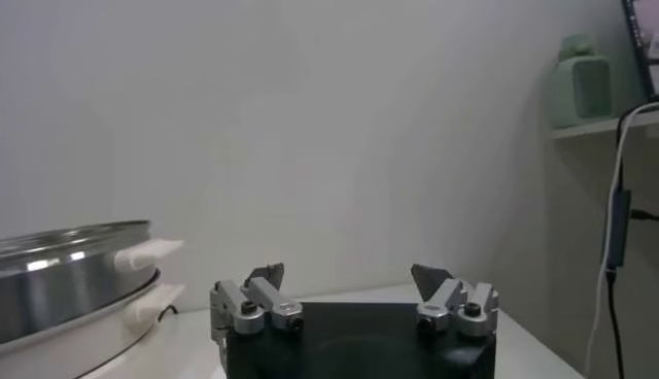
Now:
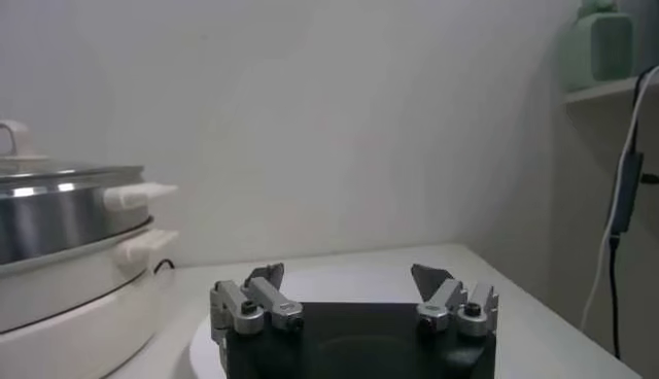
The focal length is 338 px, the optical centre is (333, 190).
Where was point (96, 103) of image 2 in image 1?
[100, 152]
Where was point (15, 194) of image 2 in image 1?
[29, 268]
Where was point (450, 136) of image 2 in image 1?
[445, 174]
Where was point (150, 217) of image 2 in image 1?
[157, 271]
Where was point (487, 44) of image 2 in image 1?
[475, 86]
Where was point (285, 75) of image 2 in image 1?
[284, 121]
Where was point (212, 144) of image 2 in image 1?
[214, 189]
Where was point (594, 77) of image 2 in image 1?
[578, 115]
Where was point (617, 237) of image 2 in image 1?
[613, 271]
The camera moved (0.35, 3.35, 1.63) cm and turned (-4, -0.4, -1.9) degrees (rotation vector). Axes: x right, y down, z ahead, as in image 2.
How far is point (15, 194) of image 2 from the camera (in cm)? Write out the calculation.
In image 1: (29, 268)
Lens distortion: small
Corrected for the turn = (29, 268) rotated by (4, 0.4, 1.9) degrees = (35, 233)
Disparity in y = 233 − 194 = 39 px
Pixels from centre = 233 − 190 = 43 px
Depth = (focal length × move down − pixels from centre × move ahead) / disparity = (338 × 3.35 − 43 × 1.63) / 39 = (1132.3 − 70.09) / 39 = 1062.21 / 39 = 27.2 cm
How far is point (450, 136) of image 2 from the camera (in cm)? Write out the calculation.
In image 1: (445, 174)
Lens distortion: small
Corrected for the turn = (445, 174) rotated by (4, 0.4, 1.9) degrees = (449, 154)
Disparity in y = 154 − 136 = 18 px
Pixels from centre = 154 − 190 = -36 px
Depth = (focal length × move down − pixels from centre × move ahead) / disparity = (338 × 3.35 − (-36) × 1.63) / 18 = (1132.3 − (-58.68)) / 18 = 1190.98 / 18 = 66.2 cm
